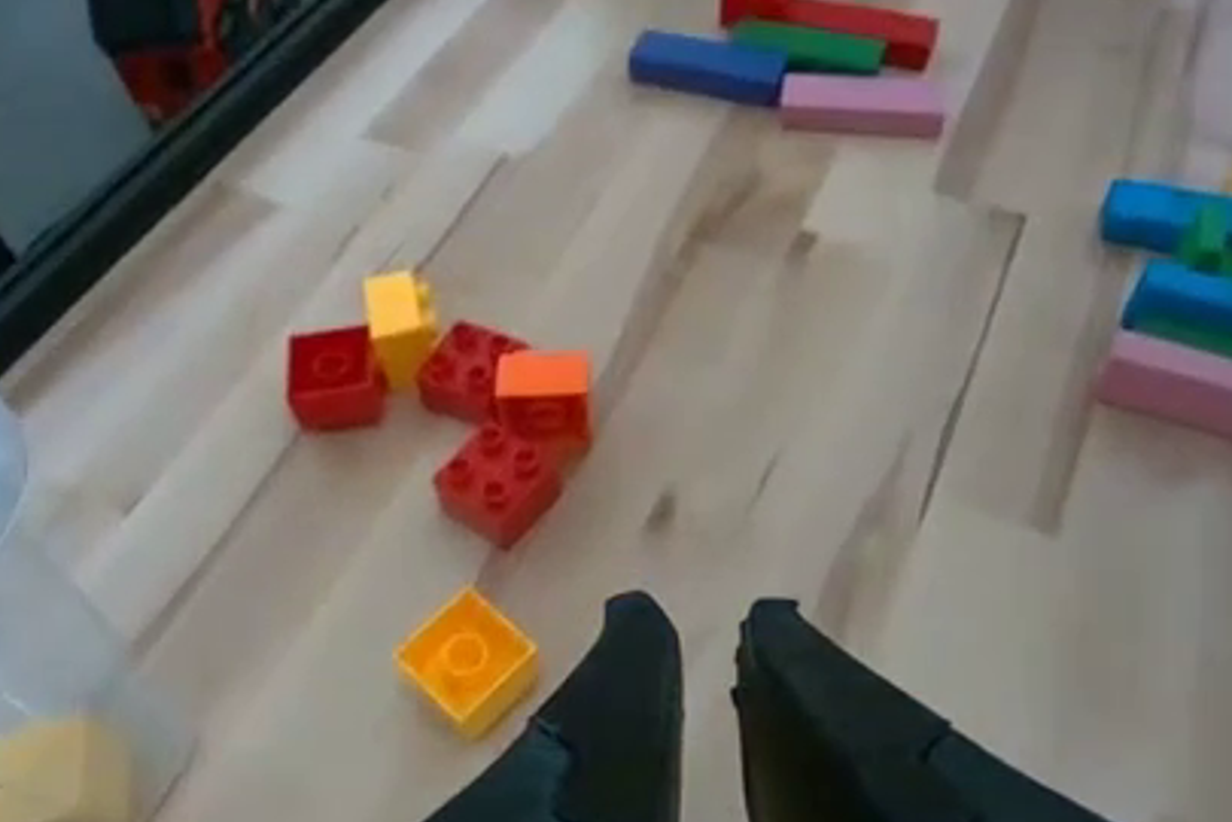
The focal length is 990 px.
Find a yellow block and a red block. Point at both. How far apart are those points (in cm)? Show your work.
Yellow block: pixel (400, 302), depth ≈ 36.9 cm
Red block: pixel (339, 388), depth ≈ 36.1 cm
Difference in the image plane ≈ 3.8 cm
Depth difference = 36.9 - 36.1 = 0.8 cm
Distance = √(difference in the image plane² + depth difference²) = √(3.8² + 0.8²) = 3.9 cm
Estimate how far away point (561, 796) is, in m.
0.06
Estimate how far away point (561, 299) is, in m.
0.41
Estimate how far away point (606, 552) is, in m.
0.34
